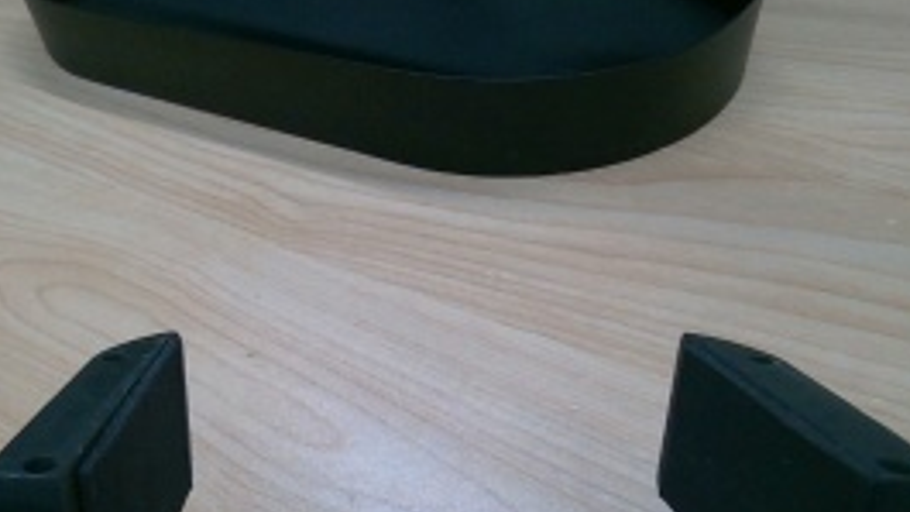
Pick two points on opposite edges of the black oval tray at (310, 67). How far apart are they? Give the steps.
Real size ≈ 24.4 cm
Edge pixels: (56, 60), (743, 60)
Size in the image = 743 - 56 = 687 px
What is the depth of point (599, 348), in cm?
16.8
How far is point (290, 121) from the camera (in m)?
0.241
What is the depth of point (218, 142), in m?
0.247
